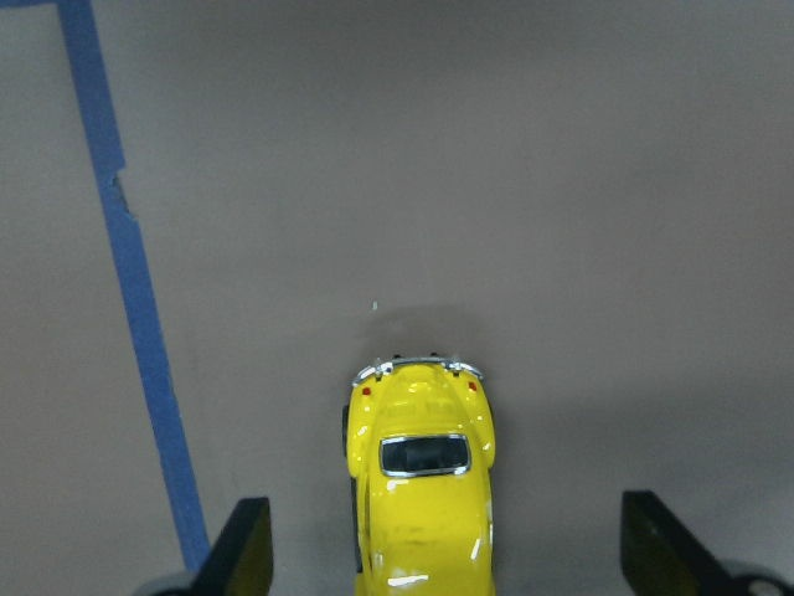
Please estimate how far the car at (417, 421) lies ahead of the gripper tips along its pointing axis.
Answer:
Roughly 0.013m.
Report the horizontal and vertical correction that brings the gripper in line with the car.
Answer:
Translate 0.007m to the left and 0.020m up.
